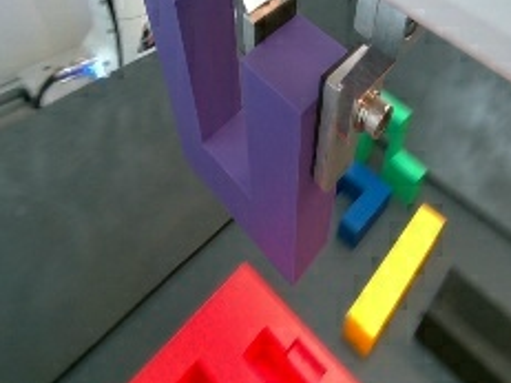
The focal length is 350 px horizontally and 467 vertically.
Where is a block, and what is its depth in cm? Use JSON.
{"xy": [366, 319], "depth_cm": 41.0}
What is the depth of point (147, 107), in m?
0.451
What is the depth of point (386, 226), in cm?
54.4
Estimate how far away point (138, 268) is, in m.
0.437
